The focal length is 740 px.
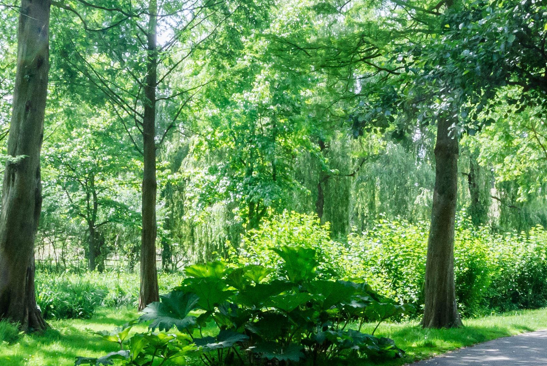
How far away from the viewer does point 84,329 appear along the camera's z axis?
45.6 feet

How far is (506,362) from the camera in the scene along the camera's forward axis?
1103 centimetres

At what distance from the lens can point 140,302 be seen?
18022 millimetres

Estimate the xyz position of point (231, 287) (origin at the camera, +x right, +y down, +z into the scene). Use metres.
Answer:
(-0.52, 1.34, 9.41)

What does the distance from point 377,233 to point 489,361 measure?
313 inches

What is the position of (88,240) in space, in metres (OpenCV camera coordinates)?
(-10.24, 3.30, 41.88)

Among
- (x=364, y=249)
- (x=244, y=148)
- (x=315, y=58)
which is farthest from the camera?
(x=244, y=148)

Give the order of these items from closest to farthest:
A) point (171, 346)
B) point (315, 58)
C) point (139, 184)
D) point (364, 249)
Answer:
point (171, 346)
point (315, 58)
point (364, 249)
point (139, 184)

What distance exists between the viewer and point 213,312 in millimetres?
9333

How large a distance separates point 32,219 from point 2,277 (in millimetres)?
1088

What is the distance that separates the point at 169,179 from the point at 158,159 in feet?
20.8

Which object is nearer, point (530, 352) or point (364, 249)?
point (530, 352)

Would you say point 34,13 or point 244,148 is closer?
point 34,13

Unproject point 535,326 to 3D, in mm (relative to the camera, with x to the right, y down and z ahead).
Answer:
(6073, 3324, 16583)

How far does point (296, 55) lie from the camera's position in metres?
13.4

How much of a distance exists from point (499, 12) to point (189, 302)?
4.83m

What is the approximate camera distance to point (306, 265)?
978 cm

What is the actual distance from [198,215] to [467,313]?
32.9ft

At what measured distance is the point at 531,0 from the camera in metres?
8.06

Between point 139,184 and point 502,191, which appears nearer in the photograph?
point 502,191

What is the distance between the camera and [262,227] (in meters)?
18.5

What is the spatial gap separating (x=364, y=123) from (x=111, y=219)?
31.3m

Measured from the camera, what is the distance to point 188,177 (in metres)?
25.9
